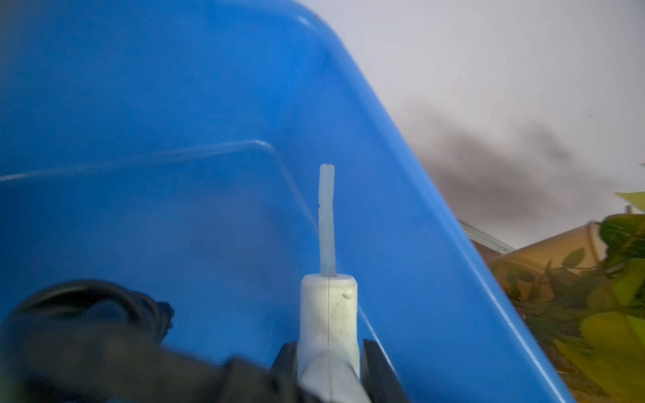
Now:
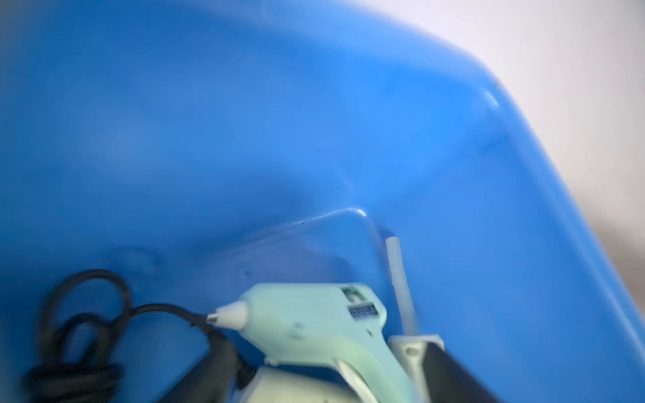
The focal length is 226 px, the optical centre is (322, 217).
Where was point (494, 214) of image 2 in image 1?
[338, 107]
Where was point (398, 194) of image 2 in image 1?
[286, 115]
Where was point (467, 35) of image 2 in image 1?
out of view
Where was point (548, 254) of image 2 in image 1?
[367, 123]
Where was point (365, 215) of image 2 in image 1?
[270, 141]
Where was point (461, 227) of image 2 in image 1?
[325, 126]
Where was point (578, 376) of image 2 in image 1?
[397, 206]
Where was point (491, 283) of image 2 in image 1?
[347, 162]
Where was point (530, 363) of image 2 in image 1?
[375, 212]
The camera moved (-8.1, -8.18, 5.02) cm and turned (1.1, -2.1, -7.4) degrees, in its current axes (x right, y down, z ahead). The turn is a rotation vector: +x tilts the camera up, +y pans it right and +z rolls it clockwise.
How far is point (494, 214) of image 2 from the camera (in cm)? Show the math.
In image 1: (338, 107)
Lens distortion: small
Without the rotation = (338, 107) rotated by (-1.1, 2.1, 7.4) degrees = (360, 115)
Disparity in x = 360 - 494 = -134 px
Pixels from centre = 360 - 322 = 38 px
Depth = (focal length · move right - pixels from centre · move ahead) / disparity = (226 · (-8.1) - 38 · 5.02) / (-134) = (-1830.6 - 190.76) / (-134) = -2021.36 / (-134) = 15.1 cm
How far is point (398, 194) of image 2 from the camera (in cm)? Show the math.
In image 1: (286, 115)
Lens distortion: small
Without the rotation = (286, 115) rotated by (-1.1, 2.1, 7.4) degrees = (308, 117)
Disparity in x = 308 - 398 = -90 px
Pixels from centre = 308 - 322 = -14 px
Depth = (focal length · move right - pixels from centre · move ahead) / disparity = (226 · (-8.1) - (-14) · 5.02) / (-90) = (-1830.6 - (-70.28)) / (-90) = -1760.32 / (-90) = 19.6 cm
